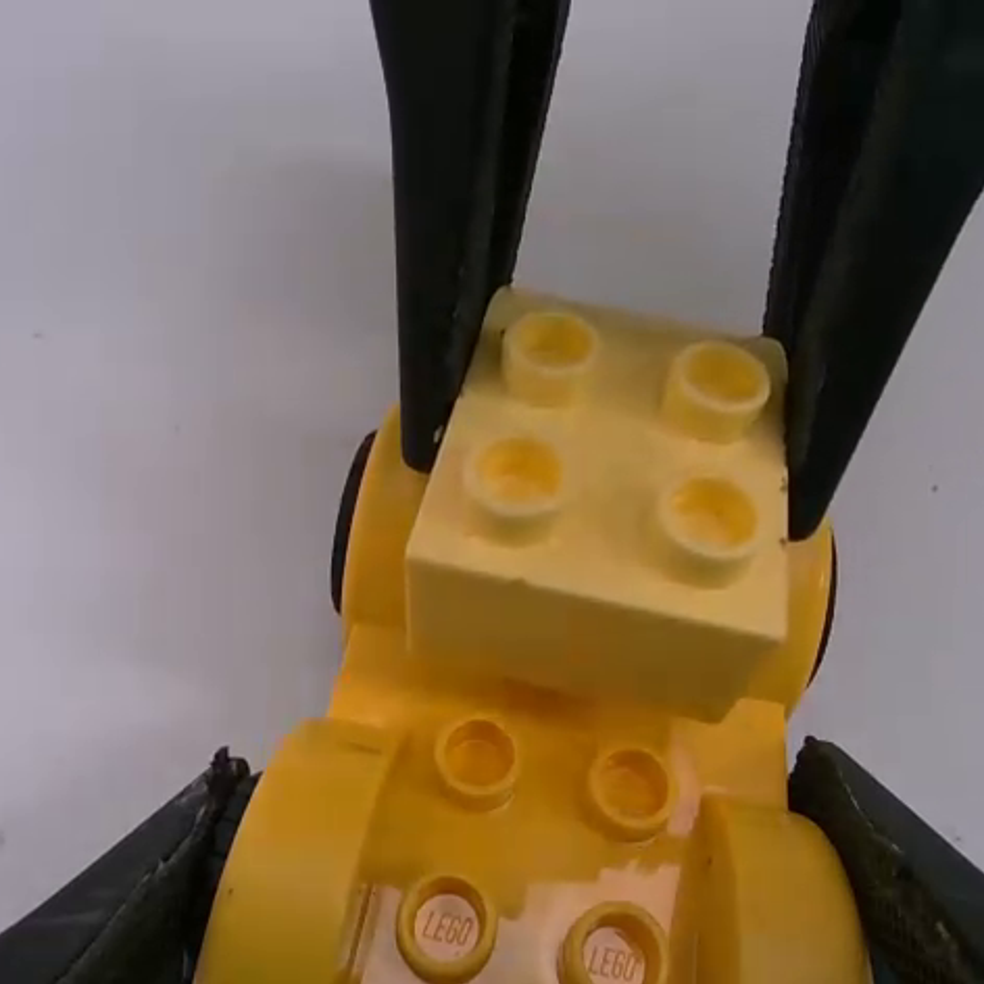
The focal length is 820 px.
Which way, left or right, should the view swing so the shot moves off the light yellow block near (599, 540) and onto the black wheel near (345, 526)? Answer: left
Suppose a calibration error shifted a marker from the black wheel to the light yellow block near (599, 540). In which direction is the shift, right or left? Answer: right
